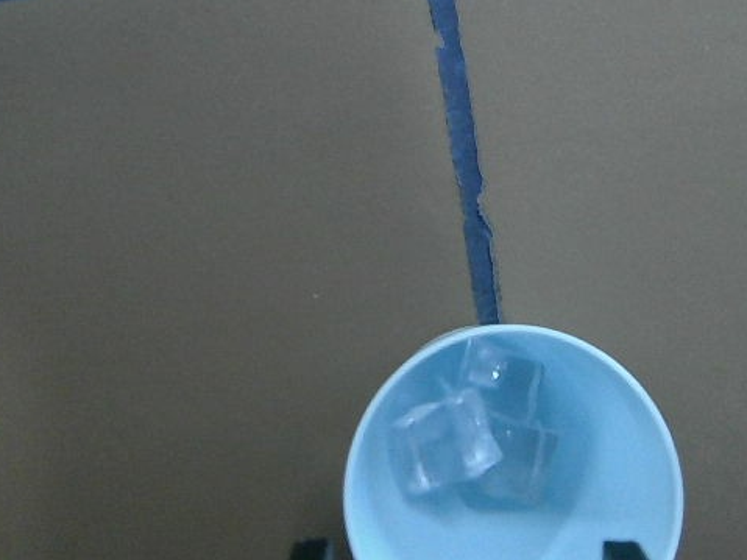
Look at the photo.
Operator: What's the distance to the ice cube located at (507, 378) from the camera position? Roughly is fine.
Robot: Roughly 23cm from the viewpoint.
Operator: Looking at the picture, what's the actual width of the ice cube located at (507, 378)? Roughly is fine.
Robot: It's about 3cm across.
